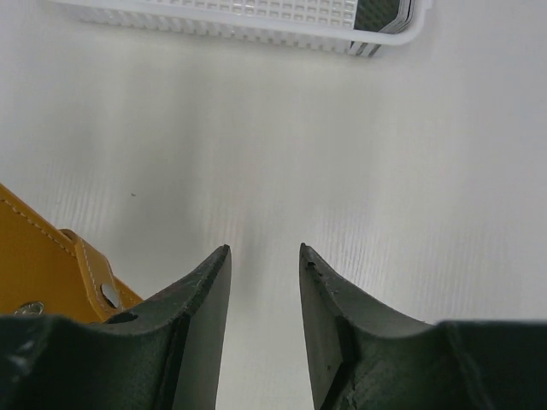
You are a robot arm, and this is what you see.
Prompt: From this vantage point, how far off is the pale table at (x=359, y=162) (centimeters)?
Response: 26 cm.

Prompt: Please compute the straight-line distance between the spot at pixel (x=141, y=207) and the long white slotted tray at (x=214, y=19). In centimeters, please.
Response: About 14 cm, straight-line.

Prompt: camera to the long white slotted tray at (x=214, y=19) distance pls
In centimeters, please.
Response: The camera is 22 cm from the long white slotted tray at (x=214, y=19).

